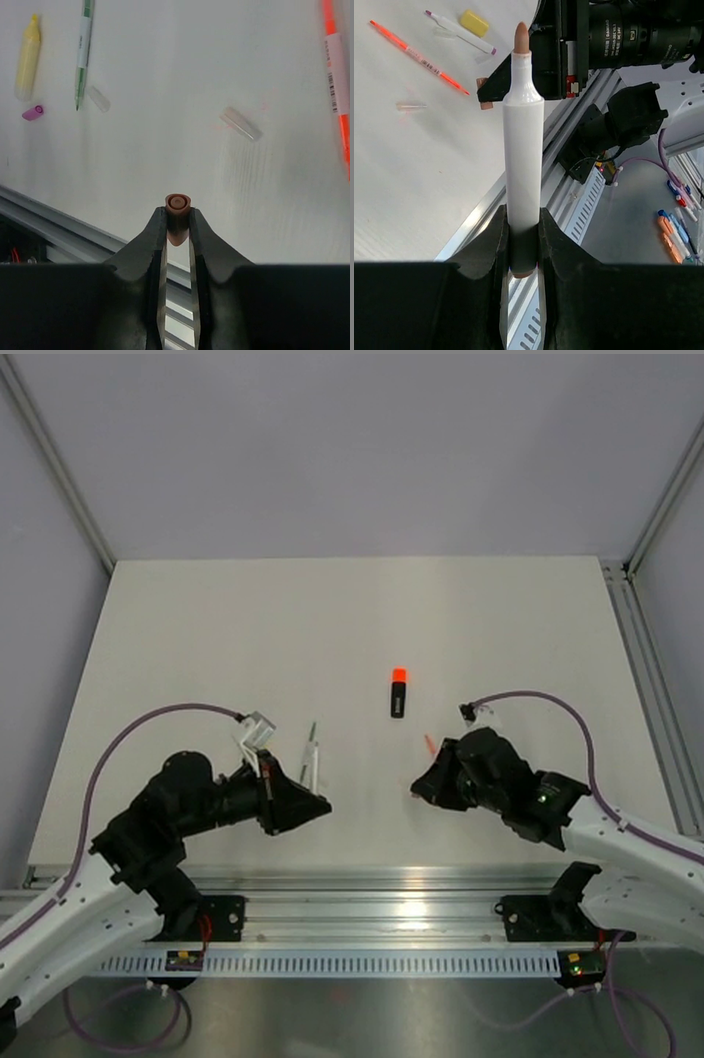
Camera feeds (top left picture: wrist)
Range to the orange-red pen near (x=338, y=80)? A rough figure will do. 17 cm
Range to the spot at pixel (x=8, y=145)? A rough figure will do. 42 cm
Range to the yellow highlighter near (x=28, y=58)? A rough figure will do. 34 cm
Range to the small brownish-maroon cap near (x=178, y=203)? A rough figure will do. 14 cm
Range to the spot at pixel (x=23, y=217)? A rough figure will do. 43 cm
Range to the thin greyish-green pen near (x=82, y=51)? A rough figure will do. 29 cm
